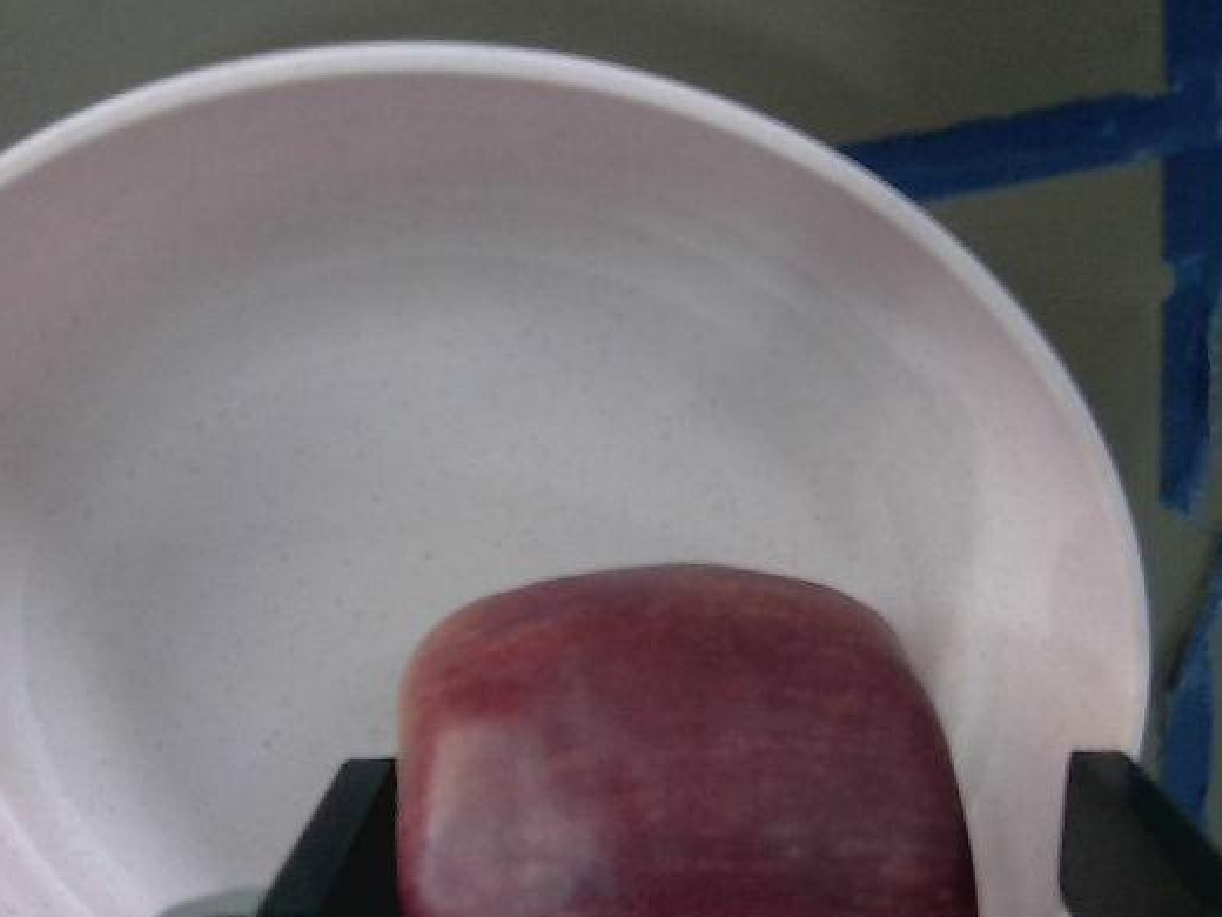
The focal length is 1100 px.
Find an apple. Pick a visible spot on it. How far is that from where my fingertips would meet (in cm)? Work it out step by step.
Where the fingertips would meet: pixel (730, 782), depth ≈ 15.9 cm
Apple: pixel (687, 854), depth ≈ 11.5 cm
Forward = object depth − fingertip depth = 11.5 − 15.9 = -4.4 cm
Right of the fingertips ≈ -0.8 cm
Down from the fingertips ≈ -0.3 cm
Total distance = √(forward² + right² + down²) = √((-4.4)² + (-0.8)² + (-0.3)²) = 4.5 cm
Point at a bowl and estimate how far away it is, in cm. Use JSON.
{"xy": [306, 349], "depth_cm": 15.4}
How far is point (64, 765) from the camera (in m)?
0.178
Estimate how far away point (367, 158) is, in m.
0.135
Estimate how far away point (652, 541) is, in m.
0.171
